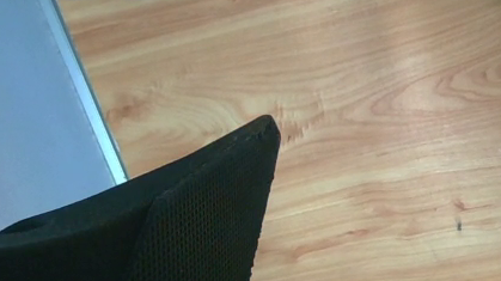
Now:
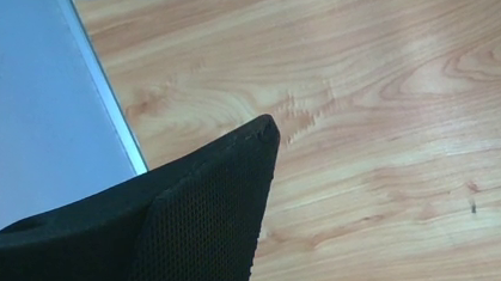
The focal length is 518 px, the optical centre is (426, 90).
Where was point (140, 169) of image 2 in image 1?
[119, 174]
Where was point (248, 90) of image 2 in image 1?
[236, 98]
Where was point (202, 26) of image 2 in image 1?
[191, 32]
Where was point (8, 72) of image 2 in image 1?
out of view
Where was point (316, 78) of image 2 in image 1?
[306, 90]
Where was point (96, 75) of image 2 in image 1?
[76, 76]
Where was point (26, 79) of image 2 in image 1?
[2, 77]
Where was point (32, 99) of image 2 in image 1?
[8, 99]
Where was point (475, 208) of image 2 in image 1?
[460, 226]
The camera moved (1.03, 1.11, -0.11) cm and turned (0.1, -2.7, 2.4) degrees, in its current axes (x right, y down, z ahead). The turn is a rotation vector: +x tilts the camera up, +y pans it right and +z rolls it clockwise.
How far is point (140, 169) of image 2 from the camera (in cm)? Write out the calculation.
In image 1: (119, 174)
Lens distortion: small
With the camera's turn undone = (119, 174) rotated by (-0.1, 2.7, -2.4) degrees = (155, 185)
Disparity in y = 185 - 169 = 16 px
Pixels from centre = 185 - 90 = 95 px
Depth = (focal length * move down - pixels from centre * move ahead) / disparity = (518 * 1.11 - 95 * (-0.11)) / 16 = (574.98 - (-10.45)) / 16 = 585.43 / 16 = 36.6 cm
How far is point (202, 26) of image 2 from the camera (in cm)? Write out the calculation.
In image 1: (191, 32)
Lens distortion: small
With the camera's turn undone = (191, 32) rotated by (-0.1, 2.7, -2.4) degrees = (218, 43)
Disparity in y = 43 - 26 = 17 px
Pixels from centre = 43 - 90 = -47 px
Depth = (focal length * move down - pixels from centre * move ahead) / disparity = (518 * 1.11 - (-47) * (-0.11)) / 17 = (574.98 - 5.17) / 17 = 569.81 / 17 = 33.5 cm
